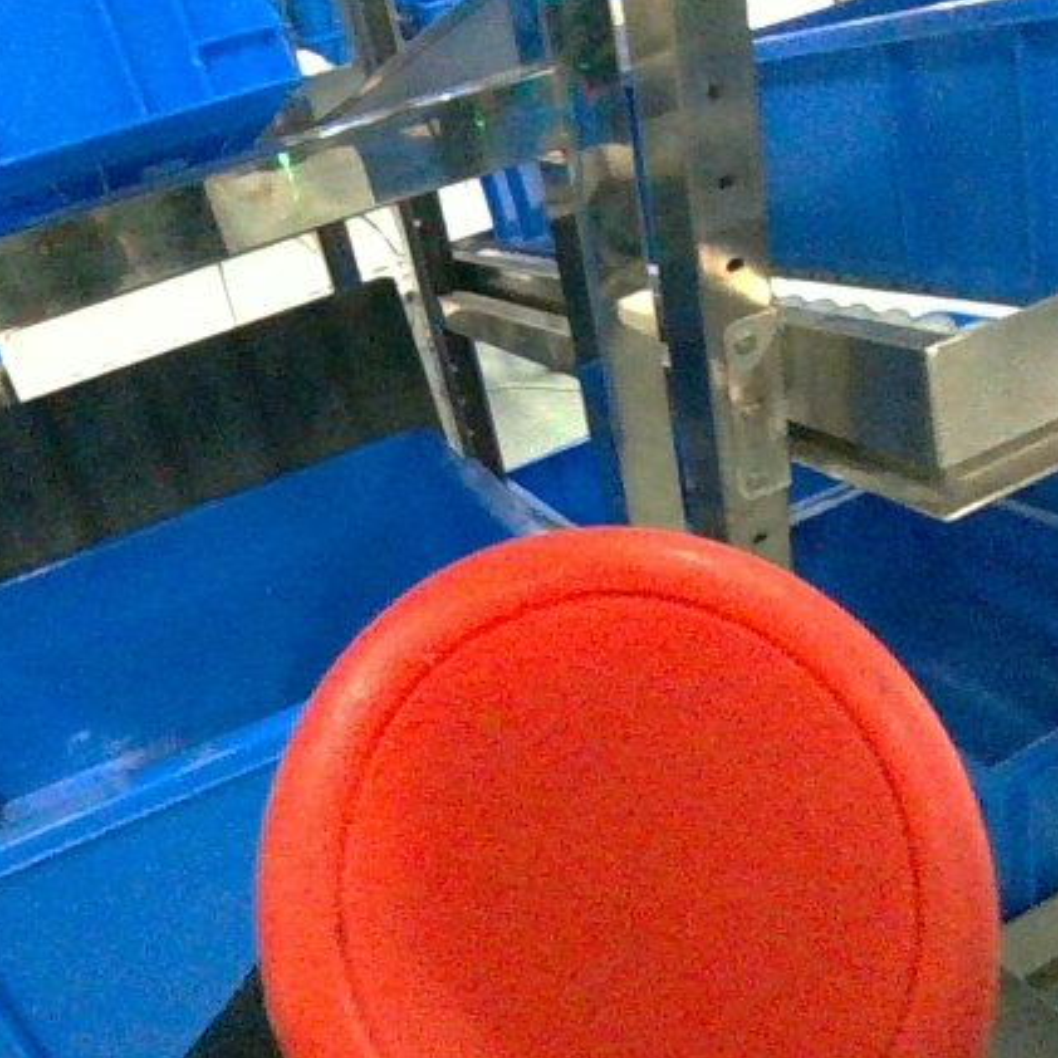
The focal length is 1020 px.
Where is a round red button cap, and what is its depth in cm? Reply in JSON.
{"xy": [624, 825], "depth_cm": 6.8}
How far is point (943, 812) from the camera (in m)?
0.07
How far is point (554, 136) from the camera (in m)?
0.48
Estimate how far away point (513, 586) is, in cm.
6.7
